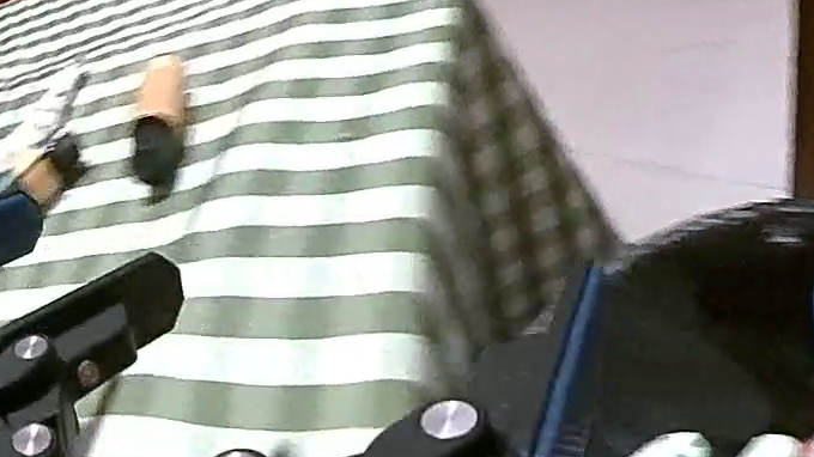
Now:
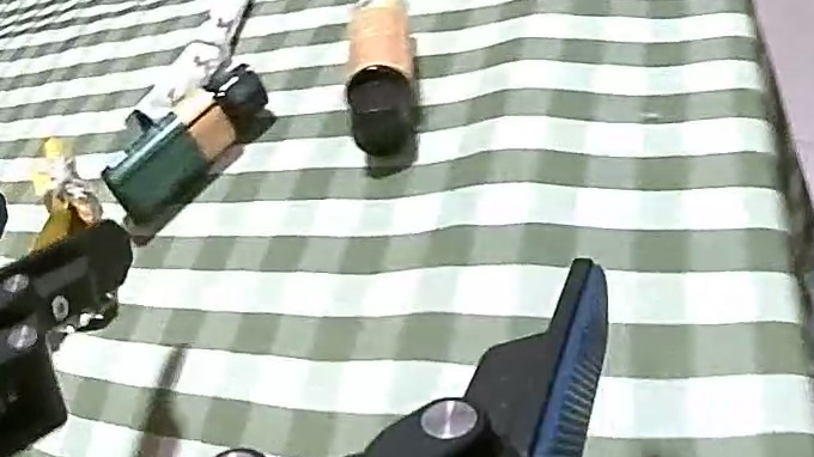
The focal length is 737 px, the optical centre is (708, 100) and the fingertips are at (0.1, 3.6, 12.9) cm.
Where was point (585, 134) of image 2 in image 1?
[293, 155]
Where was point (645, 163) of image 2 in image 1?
[333, 173]
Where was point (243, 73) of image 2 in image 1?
[69, 133]
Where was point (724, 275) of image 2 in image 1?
[373, 255]
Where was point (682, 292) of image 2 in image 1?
[339, 271]
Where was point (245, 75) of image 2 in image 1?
[69, 134]
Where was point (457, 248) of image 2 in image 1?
[187, 250]
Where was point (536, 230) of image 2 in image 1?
[241, 232]
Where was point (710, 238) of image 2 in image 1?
[369, 227]
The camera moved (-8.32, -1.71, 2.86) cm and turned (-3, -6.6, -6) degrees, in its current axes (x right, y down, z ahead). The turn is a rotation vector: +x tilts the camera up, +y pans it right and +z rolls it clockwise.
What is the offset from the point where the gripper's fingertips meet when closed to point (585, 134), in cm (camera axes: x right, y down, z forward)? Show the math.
Match in image 1: (293, 155)
Lens distortion: too large to triangulate
Estimated depth ≈ 21.7 cm
Right of the camera = (x − centre x) × depth ÷ focal length = (585 − 708) × 21.7 ÷ 737 = -3.6 cm
Down from the camera = (y − centre y) × depth ÷ focal length = (134 − 100) × 21.7 ÷ 737 = 1.0 cm
Offset = (right, down, depth) − fingertips = (-3.6, 1.0, 21.7) − (0.1, 3.6, 12.9) = (-3.7, -2.6, 8.8) cm
Between the fingers? no
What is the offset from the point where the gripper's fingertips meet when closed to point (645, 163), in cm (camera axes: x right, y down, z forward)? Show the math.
Match in image 1: (333, 173)
Lens distortion: too large to triangulate
Estimated depth ≈ 20.7 cm
Right of the camera = (x − centre x) × depth ÷ focal length = (645 − 708) × 20.7 ÷ 737 = -1.8 cm
Down from the camera = (y − centre y) × depth ÷ focal length = (163 − 100) × 20.7 ÷ 737 = 1.8 cm
Offset = (right, down, depth) − fingertips = (-1.8, 1.8, 20.7) − (0.1, 3.6, 12.9) = (-1.9, -1.8, 7.8) cm
Between the fingers? no
